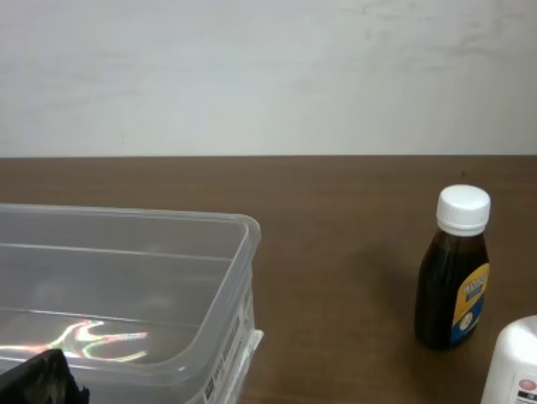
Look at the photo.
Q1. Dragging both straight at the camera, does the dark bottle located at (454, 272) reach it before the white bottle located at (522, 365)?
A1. no

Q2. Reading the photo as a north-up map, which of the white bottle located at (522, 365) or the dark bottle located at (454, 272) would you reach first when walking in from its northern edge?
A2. the dark bottle

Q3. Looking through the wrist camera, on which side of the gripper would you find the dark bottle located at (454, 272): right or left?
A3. right

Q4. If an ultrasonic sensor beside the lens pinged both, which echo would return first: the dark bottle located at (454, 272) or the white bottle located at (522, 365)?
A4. the white bottle

